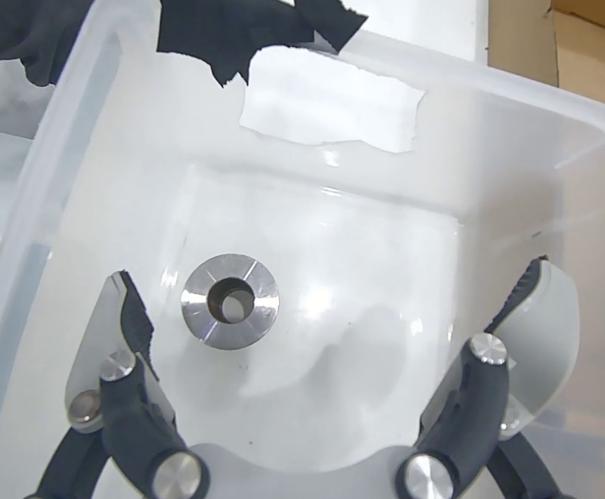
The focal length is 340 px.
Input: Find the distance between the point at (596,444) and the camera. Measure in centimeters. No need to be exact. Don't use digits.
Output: ten centimetres
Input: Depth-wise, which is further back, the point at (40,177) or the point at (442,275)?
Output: the point at (442,275)
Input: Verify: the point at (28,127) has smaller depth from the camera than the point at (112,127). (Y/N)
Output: N
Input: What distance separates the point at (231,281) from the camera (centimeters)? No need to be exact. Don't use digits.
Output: fourteen centimetres
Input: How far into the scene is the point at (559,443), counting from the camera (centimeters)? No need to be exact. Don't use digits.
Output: eleven centimetres
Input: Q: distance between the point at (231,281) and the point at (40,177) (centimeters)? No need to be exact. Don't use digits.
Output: seven centimetres
